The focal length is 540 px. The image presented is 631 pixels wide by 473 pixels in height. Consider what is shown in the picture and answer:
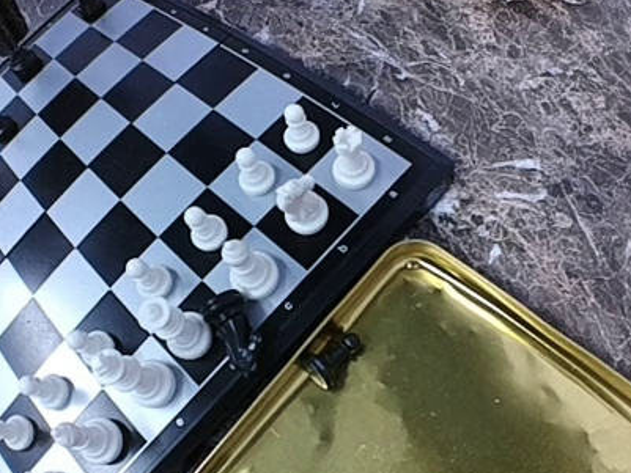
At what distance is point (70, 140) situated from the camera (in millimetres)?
268

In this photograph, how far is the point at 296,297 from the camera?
0.694 ft

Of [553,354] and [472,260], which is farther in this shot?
[472,260]

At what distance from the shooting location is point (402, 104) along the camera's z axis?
26.1 centimetres

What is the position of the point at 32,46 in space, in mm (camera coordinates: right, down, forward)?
(-187, -130, 312)

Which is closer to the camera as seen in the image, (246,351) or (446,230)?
(246,351)

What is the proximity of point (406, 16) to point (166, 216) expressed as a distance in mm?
172

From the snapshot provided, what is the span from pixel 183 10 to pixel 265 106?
0.327ft

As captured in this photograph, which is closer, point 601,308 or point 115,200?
point 601,308

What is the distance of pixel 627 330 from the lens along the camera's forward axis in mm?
199

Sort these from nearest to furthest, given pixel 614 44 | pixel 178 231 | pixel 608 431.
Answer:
pixel 608 431 < pixel 178 231 < pixel 614 44

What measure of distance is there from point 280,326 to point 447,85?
0.15m

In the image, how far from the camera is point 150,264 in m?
0.23

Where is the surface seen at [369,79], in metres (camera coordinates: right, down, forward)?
(0.027, -0.082, 0.271)

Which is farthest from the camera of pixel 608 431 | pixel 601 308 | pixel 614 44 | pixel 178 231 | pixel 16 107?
pixel 16 107

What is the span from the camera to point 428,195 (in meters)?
0.22

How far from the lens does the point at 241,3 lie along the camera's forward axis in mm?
312

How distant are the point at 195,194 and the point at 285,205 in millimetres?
58

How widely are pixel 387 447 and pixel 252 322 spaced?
7.2 centimetres

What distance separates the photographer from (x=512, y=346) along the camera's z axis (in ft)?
0.67

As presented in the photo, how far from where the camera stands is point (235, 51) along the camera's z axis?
0.27 m

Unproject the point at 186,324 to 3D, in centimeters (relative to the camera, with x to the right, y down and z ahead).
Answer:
(-4.9, 3.3, 19.9)

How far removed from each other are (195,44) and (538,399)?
244 millimetres
